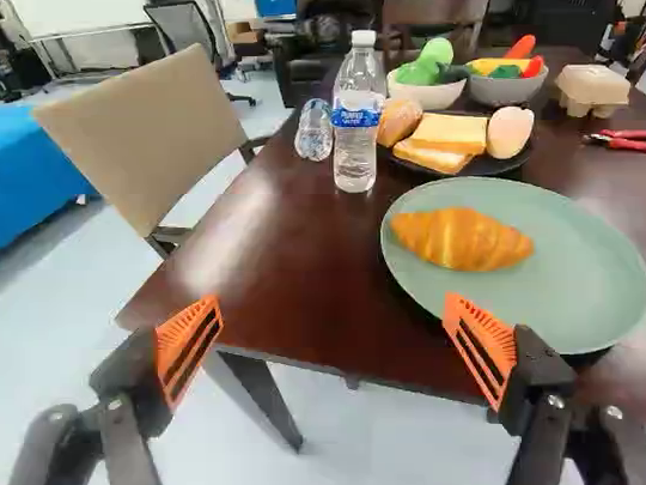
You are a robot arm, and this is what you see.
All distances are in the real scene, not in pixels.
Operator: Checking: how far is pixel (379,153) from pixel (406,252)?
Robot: Roughly 25.7 cm in a straight line.
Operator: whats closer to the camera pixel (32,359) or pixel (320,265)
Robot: Pixel (320,265) is in front.
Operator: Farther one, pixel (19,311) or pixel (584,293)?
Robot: That would be pixel (19,311).
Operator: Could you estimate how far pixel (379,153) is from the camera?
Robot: The depth is 50.5 cm.
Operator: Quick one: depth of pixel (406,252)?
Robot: 31.1 cm or so.
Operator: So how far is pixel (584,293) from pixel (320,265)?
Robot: Around 25.7 cm, point to point.
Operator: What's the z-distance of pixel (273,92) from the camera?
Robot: Approximately 321.9 cm.
